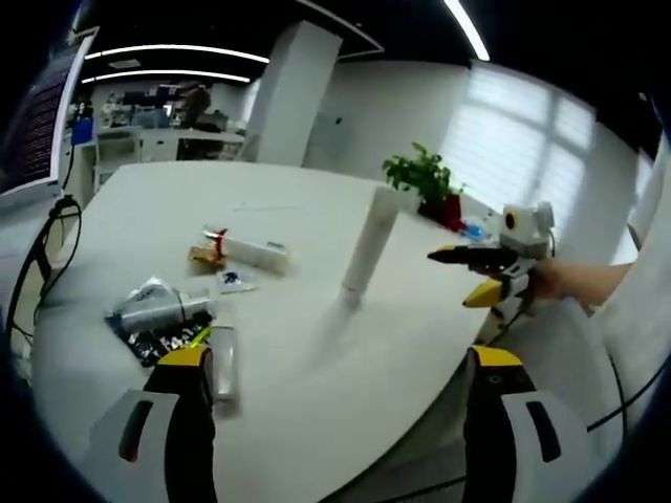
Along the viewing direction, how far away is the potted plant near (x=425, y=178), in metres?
Roughly 0.983 m from the viewpoint.

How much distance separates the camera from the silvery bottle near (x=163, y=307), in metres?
Depth: 0.186 m.

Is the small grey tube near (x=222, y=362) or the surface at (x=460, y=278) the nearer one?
The small grey tube near (x=222, y=362) sits closer.

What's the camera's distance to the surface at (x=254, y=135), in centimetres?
The camera is 168.3 cm from the surface at (x=254, y=135).

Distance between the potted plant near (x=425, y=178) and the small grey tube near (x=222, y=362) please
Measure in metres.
Straight line: 1.065 m.

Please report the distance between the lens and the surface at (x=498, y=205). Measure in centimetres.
Depth: 192.4 cm.

